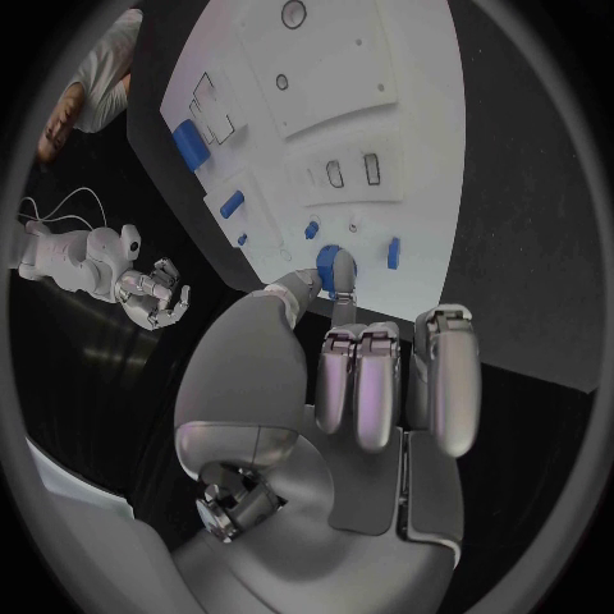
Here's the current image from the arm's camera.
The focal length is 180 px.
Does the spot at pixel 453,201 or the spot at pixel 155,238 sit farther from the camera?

The spot at pixel 155,238.

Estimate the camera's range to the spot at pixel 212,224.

Approximately 33.5 centimeters.

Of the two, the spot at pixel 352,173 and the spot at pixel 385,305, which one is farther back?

The spot at pixel 385,305.

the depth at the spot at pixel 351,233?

Approximately 18.9 centimeters.

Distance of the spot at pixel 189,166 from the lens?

Approximately 18.7 centimeters.

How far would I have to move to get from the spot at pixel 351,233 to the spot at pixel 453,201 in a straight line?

Approximately 11.1 centimeters.

